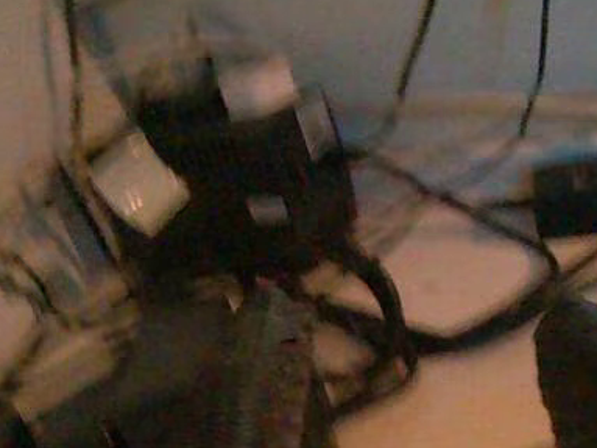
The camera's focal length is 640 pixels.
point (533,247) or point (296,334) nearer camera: point (296,334)
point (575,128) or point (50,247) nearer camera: point (575,128)
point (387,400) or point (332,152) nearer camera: point (387,400)
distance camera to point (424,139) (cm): 45
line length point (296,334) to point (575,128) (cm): 37
